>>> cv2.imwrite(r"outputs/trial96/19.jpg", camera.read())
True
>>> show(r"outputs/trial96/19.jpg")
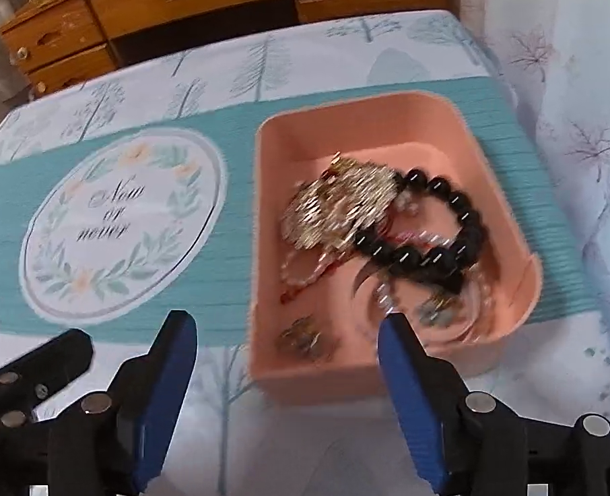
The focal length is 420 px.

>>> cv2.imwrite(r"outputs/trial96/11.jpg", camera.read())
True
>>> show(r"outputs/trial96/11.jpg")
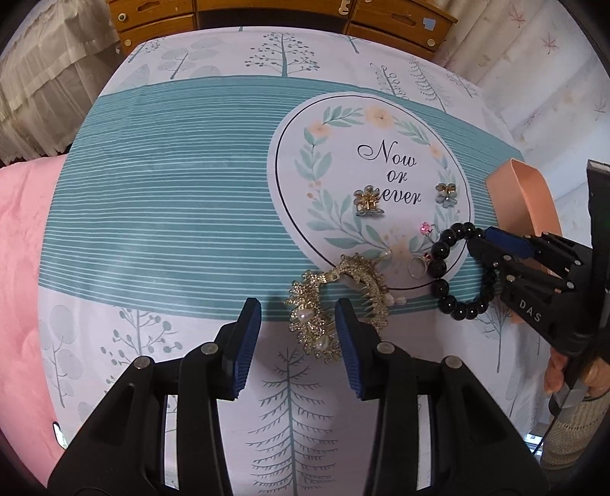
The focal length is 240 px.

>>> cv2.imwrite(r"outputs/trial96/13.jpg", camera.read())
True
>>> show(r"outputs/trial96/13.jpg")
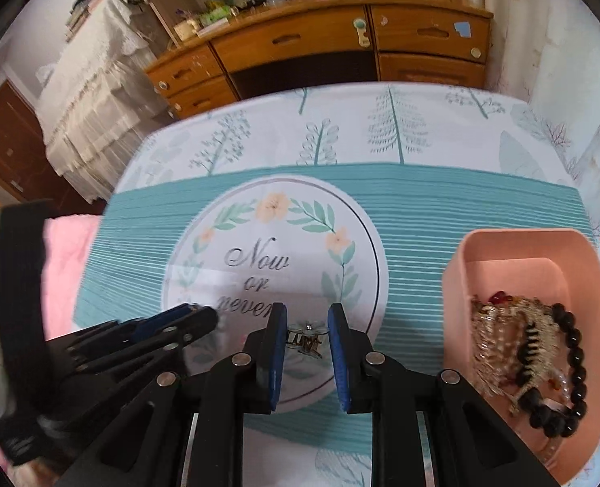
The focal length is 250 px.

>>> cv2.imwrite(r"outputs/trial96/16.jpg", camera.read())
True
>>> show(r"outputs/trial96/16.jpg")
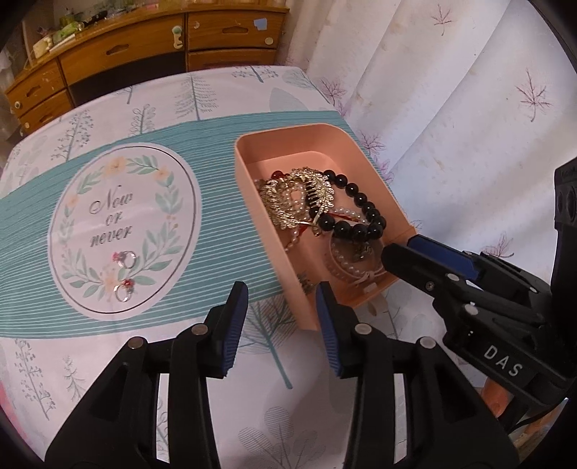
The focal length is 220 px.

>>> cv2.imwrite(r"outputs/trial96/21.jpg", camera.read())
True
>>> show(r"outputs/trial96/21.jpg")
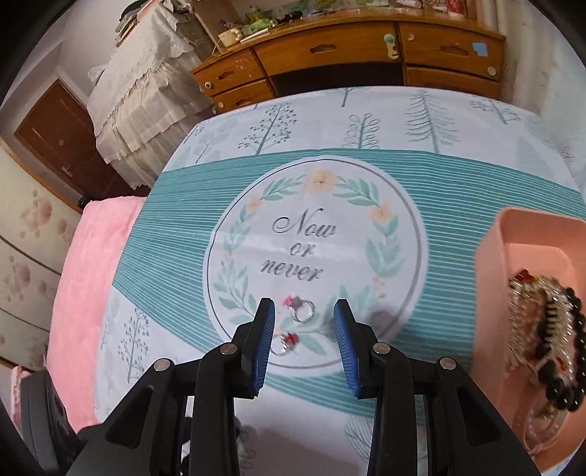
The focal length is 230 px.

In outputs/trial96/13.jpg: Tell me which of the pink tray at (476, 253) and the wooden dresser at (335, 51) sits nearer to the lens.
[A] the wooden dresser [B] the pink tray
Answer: B
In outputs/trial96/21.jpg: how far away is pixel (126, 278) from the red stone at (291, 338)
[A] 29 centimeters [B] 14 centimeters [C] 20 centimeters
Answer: A
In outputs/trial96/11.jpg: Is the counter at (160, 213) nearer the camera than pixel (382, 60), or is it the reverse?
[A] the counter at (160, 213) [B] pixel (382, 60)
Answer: A
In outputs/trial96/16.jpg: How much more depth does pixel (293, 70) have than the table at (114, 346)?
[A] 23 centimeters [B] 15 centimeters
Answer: A
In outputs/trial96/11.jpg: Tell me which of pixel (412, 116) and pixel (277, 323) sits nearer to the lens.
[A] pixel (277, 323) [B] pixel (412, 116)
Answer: A
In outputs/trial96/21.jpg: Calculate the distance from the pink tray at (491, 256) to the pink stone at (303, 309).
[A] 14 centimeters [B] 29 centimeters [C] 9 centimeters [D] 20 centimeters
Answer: A
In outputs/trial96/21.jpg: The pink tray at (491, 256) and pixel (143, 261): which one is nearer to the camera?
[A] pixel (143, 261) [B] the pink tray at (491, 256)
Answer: B
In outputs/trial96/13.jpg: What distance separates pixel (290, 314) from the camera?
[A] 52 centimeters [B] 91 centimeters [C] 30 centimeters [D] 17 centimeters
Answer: D
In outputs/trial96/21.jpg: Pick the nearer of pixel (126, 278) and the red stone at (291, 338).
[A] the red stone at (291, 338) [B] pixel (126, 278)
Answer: A
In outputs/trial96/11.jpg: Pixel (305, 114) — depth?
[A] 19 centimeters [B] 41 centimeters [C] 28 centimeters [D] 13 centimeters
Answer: A
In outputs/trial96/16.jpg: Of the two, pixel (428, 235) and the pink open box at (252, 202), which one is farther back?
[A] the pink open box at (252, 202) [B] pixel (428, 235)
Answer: B
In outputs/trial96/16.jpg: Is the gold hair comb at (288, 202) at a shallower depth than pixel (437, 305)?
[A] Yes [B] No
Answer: B
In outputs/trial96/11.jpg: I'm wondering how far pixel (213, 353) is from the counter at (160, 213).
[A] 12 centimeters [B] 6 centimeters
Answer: A
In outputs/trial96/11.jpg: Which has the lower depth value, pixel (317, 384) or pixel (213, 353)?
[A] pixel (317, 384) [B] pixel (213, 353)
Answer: B
